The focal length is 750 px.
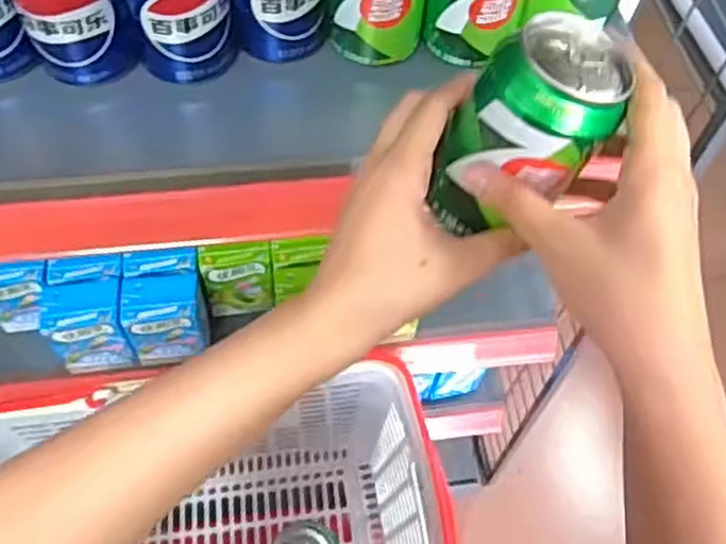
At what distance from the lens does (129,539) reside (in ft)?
1.098

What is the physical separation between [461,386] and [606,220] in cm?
76.2

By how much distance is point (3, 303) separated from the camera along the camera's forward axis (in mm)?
703

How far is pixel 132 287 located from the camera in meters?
0.665

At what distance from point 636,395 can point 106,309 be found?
0.476m

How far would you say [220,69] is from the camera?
0.495 metres

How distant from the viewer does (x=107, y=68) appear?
1.568 ft

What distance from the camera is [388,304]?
342 millimetres

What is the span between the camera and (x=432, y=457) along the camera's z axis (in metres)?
0.736

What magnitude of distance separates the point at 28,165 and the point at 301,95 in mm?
215

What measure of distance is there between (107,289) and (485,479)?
2.704ft

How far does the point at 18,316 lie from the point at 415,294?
0.534m

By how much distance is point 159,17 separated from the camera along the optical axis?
42.5 cm

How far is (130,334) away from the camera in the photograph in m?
0.672

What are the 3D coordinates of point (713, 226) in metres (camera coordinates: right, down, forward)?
(0.833, -0.124, 1.806)

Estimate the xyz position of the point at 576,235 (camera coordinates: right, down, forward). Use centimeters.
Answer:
(8.7, -1.8, 31.0)

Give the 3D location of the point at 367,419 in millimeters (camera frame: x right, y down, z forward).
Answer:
(3, 167, 967)
